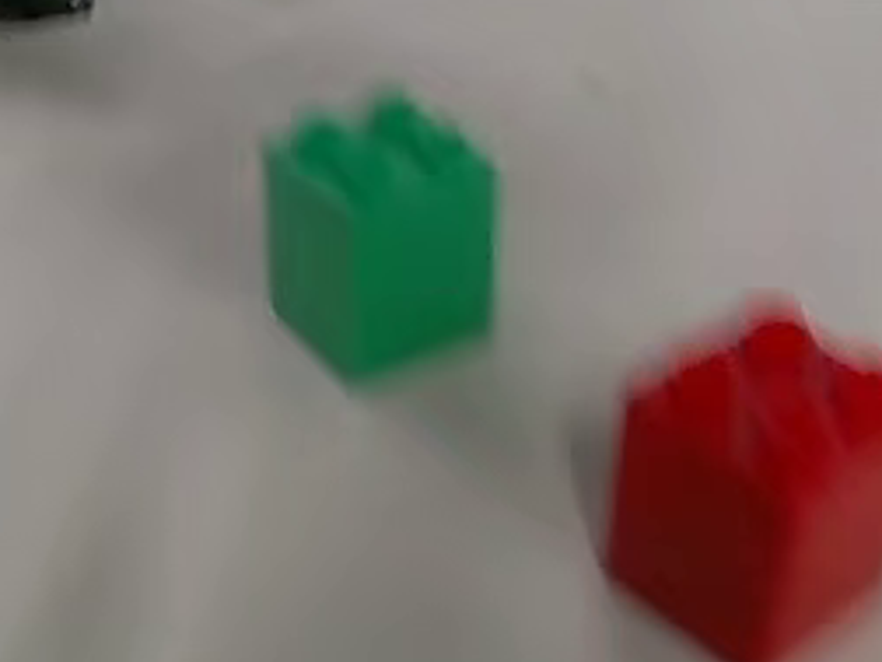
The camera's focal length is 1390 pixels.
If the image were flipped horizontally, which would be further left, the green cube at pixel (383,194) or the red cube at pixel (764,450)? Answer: The red cube
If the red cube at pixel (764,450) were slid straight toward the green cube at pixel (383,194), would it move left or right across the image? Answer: Left
